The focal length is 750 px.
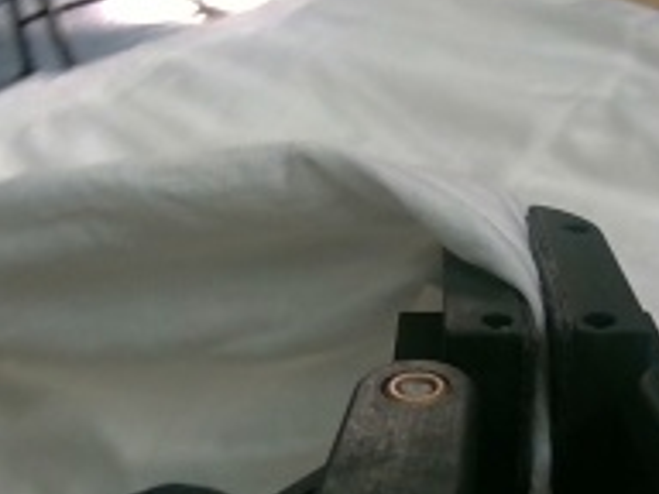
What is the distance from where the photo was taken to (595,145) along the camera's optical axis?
0.414 metres

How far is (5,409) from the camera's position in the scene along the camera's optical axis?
299mm

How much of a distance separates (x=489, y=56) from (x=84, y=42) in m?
1.463

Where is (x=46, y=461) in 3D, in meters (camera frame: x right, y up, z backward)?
(-0.099, -0.076, -0.283)

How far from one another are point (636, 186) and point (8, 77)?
1.567 meters

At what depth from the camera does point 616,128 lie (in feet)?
1.381

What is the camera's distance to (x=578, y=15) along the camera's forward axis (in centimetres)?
52.3

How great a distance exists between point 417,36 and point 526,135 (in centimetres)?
13.7

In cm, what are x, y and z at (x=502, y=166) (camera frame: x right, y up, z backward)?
(9.8, 4.6, -41.2)

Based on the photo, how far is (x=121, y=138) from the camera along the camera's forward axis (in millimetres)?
445

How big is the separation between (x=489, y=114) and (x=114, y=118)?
221 millimetres

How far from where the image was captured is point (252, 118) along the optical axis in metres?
0.457

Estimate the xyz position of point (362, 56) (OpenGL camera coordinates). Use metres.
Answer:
(0.024, 0.128, -0.503)

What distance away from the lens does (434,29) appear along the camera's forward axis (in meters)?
0.527

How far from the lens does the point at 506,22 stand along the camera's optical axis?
20.91 inches

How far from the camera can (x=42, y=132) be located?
451mm
